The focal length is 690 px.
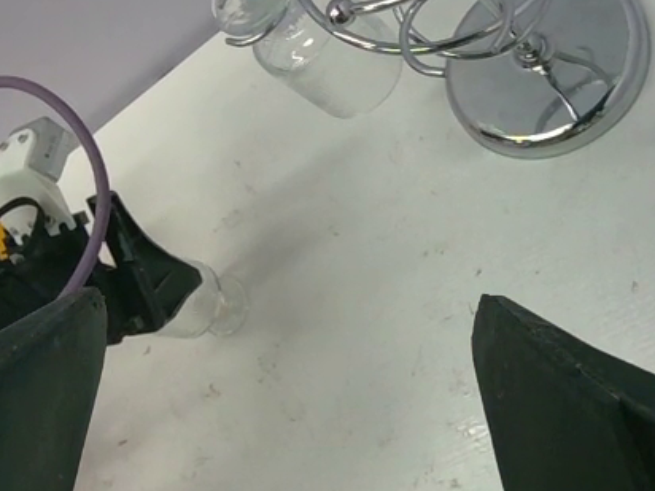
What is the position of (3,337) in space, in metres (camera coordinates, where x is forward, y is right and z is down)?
(0.111, -0.053, 0.015)

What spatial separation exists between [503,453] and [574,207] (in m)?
0.388

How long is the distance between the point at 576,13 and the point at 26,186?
39.6 cm

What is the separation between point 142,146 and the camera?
754mm

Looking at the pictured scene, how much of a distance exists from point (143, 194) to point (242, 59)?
0.589 ft

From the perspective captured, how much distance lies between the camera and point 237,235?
2.139 ft

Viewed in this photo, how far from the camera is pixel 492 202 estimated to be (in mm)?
520

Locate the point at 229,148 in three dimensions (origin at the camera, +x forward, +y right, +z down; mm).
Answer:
(679, -97, -96)

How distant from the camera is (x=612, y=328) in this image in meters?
0.459

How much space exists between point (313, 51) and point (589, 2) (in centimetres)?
23.3

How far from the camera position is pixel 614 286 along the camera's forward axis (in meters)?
0.463

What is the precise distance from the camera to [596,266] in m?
0.471

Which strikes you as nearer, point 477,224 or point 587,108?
point 587,108

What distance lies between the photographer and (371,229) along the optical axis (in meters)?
0.573

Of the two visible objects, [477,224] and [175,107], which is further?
[175,107]

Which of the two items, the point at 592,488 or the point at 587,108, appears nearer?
the point at 592,488

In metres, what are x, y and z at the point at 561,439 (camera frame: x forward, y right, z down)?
(0.102, 0.034, 0.028)

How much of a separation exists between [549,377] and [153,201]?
66.0 centimetres

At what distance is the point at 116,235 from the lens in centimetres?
45.8

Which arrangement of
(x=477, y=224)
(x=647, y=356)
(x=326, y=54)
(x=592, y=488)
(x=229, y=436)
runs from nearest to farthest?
(x=592, y=488), (x=326, y=54), (x=647, y=356), (x=477, y=224), (x=229, y=436)

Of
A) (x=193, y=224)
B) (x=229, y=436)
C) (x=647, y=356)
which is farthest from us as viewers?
(x=193, y=224)

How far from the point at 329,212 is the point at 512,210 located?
0.160 meters

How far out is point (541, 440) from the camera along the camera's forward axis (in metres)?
0.111
